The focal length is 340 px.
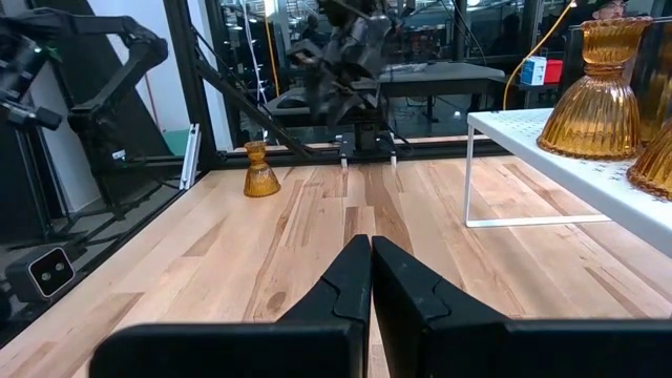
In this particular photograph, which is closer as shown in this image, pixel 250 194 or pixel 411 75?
pixel 250 194

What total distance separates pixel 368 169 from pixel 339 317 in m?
0.66

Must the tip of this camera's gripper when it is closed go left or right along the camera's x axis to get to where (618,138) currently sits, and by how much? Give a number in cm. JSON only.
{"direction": "right", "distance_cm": 18.4}

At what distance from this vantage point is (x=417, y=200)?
0.56m

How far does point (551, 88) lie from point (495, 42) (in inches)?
46.77

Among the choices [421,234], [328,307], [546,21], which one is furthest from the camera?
[546,21]

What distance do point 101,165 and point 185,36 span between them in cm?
36.7

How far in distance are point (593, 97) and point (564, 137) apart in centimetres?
3.3

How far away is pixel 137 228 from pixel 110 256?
0.276ft

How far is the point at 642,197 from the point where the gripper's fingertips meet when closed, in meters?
0.17

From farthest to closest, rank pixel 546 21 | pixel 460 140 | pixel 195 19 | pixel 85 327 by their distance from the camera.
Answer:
1. pixel 546 21
2. pixel 460 140
3. pixel 195 19
4. pixel 85 327

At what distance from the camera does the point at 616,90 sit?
0.24m

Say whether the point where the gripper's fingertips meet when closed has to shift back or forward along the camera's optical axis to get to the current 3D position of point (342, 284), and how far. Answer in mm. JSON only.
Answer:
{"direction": "back", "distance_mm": 38}

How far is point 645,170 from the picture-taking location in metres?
0.19

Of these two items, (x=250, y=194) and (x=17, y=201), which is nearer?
(x=250, y=194)

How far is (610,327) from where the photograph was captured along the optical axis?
0.04 meters

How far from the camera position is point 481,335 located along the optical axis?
0.133 ft

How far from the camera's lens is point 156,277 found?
40.9 centimetres

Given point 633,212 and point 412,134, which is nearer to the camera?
point 633,212

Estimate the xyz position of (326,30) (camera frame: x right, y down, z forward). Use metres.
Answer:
(-0.028, -0.254, 0.542)

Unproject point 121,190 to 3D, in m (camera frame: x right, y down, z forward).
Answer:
(-0.503, 0.001, 0.765)

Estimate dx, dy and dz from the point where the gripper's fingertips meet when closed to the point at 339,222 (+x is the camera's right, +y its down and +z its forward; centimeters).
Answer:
(-1.6, 2.9, 40.2)

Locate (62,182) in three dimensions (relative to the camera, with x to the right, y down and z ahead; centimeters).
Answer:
(-208.1, -5.9, 249.8)

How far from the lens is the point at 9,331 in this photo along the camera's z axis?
1.108ft

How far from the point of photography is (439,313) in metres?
0.06

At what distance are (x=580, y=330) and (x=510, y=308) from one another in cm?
33.7

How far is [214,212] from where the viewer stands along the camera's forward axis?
570 millimetres
